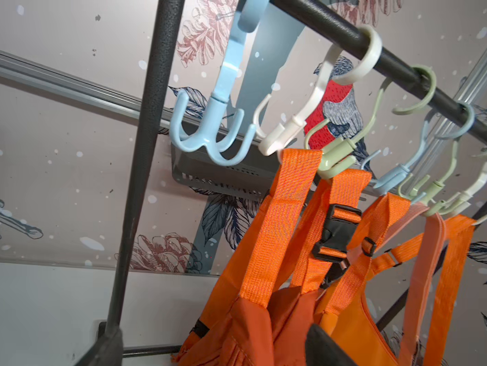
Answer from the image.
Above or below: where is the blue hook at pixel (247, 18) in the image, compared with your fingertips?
above
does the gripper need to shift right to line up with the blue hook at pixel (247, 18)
yes
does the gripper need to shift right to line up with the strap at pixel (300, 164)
yes
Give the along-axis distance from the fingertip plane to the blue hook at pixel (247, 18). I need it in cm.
15.7cm
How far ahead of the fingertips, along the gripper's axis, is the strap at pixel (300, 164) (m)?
0.164m
